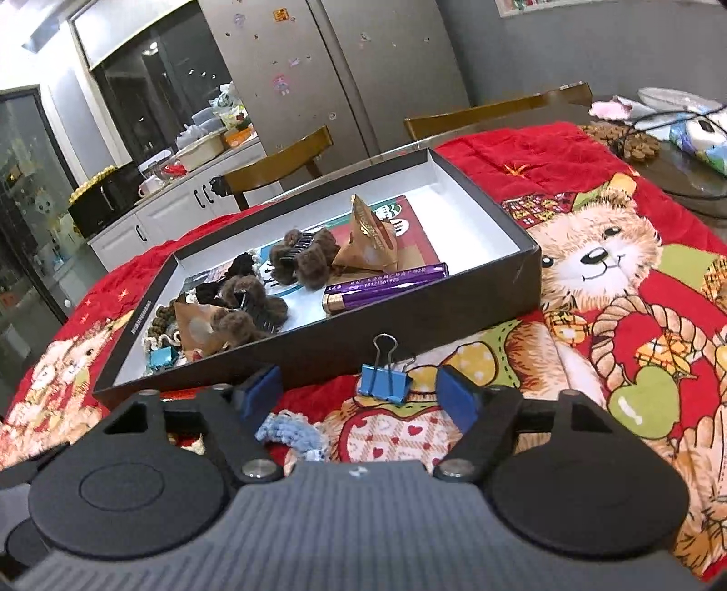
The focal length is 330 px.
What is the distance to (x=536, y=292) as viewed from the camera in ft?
0.540

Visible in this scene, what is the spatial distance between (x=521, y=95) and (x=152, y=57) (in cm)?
226.7

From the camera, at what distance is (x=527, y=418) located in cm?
7.8

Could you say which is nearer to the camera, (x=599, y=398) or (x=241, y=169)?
(x=599, y=398)

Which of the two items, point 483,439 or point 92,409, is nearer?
point 483,439

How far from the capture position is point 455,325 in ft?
0.561

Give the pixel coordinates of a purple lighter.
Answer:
(386, 285)

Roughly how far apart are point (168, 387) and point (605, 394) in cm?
24.5

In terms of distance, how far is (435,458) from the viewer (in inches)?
5.17

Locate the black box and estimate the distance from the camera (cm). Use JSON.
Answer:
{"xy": [409, 337], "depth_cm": 17.3}

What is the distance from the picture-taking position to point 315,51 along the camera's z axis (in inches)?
43.90

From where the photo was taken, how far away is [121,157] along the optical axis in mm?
1819

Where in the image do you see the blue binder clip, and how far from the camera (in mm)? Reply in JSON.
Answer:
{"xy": [384, 382], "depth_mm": 168}

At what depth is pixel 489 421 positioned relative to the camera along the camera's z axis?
0.073 metres

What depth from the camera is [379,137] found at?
4.432ft

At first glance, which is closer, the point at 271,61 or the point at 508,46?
the point at 508,46

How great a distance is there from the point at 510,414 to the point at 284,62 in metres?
1.454

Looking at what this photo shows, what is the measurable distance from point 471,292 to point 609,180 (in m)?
0.206

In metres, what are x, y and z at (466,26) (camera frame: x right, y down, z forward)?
(0.459, -1.125, 1.069)

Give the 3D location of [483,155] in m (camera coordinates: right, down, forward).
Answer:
(0.144, -0.155, 0.353)
